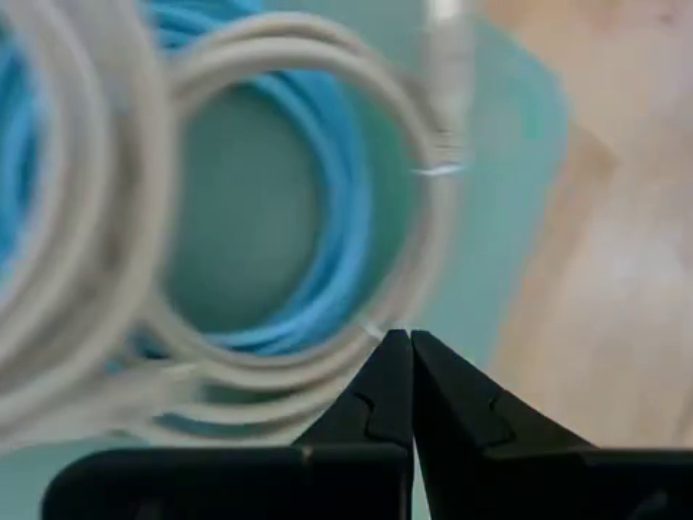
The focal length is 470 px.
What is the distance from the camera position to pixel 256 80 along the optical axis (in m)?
0.181

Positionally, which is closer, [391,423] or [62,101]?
[391,423]

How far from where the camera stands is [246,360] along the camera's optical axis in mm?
175

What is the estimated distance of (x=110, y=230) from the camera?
136mm

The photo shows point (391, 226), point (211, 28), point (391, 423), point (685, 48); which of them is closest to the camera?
point (391, 423)

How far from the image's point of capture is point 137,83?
136mm

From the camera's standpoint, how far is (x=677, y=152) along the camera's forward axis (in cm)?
28.1

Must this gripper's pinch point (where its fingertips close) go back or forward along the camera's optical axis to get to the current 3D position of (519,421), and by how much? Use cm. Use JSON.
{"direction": "back", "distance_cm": 4.5}

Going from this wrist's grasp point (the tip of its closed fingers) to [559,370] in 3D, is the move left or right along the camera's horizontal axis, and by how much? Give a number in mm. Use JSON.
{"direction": "right", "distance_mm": 103}

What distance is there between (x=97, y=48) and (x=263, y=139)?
6.9cm

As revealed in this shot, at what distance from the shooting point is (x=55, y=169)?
0.413 feet

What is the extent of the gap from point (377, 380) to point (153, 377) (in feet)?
0.348

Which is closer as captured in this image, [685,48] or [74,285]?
[74,285]

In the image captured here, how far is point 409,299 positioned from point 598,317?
13.9cm

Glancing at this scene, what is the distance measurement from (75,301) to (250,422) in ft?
0.270

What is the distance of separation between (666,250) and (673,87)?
100mm

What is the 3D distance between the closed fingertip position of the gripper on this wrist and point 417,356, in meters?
0.019

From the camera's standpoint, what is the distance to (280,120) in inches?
7.56

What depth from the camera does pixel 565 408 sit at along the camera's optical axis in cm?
25.4

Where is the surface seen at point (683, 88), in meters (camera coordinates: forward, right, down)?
(0.280, 0.209, -0.106)

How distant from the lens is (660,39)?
0.890 feet

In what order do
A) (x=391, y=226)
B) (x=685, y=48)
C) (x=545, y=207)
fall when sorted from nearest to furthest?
(x=391, y=226) < (x=545, y=207) < (x=685, y=48)

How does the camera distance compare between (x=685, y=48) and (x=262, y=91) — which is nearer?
(x=262, y=91)

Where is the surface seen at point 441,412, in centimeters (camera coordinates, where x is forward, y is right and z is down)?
(7.5, 1.5, 2.5)

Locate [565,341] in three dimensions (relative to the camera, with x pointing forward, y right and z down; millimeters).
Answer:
(253, 121, 45)

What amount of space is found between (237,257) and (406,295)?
69mm

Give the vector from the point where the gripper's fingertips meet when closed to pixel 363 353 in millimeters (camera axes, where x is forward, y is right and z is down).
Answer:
(77, -7, 17)
